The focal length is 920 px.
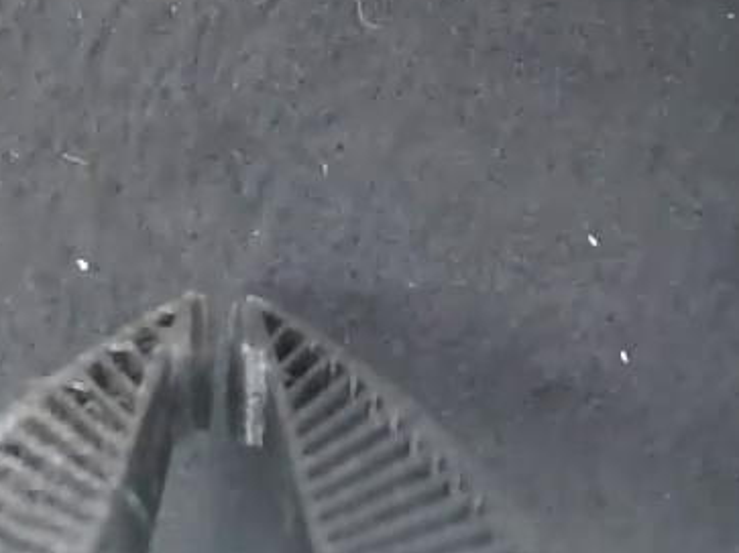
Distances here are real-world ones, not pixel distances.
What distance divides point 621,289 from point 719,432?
26 mm

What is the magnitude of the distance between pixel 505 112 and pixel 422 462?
0.06 meters

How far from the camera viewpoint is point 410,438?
10.2cm

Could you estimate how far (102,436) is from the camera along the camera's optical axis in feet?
0.32

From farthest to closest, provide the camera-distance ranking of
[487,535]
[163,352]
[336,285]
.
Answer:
[336,285] > [163,352] > [487,535]

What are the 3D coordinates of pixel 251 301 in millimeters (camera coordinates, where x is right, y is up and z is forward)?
(-16, -4, 126)

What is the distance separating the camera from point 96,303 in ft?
0.44

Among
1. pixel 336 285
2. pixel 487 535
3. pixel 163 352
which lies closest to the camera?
pixel 487 535

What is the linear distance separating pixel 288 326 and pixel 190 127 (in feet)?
0.12

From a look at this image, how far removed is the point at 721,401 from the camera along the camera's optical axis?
149 mm

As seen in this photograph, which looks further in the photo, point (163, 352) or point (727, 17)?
point (727, 17)

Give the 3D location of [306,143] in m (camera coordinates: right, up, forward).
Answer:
(-0.009, 0.020, 0.138)

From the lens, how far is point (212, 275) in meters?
0.14

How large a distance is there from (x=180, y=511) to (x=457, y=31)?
0.08 metres

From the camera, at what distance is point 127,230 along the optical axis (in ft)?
0.44

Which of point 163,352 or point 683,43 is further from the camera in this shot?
point 683,43

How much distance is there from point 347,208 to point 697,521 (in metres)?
0.07

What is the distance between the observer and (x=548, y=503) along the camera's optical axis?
0.14m

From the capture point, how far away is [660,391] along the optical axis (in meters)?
0.15

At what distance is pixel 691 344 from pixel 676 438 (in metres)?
0.01

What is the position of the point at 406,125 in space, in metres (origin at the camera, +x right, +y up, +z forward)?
(0.006, 0.023, 0.140)

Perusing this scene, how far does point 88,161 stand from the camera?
0.437 feet

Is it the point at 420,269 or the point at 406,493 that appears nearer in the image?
the point at 406,493
